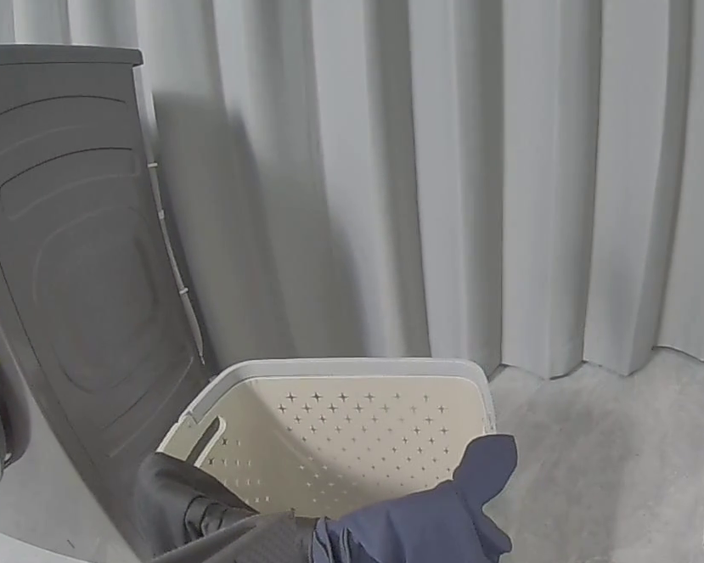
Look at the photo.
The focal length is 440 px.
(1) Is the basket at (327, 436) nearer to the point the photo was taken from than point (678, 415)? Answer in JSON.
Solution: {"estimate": true}
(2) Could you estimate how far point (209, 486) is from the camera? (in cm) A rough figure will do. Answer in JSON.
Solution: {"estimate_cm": 50}
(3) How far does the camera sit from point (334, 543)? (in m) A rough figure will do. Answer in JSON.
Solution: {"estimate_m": 0.37}
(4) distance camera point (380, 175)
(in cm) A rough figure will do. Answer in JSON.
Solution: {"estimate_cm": 89}
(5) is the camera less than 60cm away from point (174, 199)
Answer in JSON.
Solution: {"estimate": false}
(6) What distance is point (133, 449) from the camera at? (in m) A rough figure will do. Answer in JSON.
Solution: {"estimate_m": 0.72}
